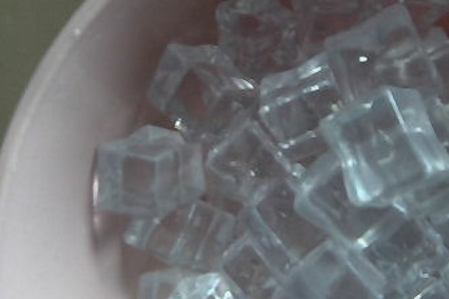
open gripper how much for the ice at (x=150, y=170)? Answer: I'd say 3cm.
